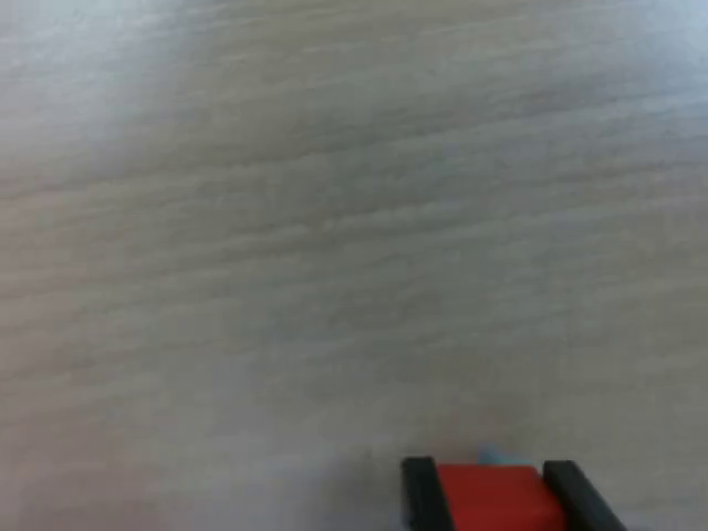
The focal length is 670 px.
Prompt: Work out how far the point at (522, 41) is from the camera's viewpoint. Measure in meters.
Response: roughly 0.163 m

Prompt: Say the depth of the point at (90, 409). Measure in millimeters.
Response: roughly 173 mm

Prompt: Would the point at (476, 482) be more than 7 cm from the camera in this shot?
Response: yes

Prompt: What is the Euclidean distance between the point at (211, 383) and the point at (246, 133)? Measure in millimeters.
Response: roughly 64 mm

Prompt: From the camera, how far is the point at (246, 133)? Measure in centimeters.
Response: roughly 16.4 cm

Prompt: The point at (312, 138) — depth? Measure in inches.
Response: roughly 6.5 in

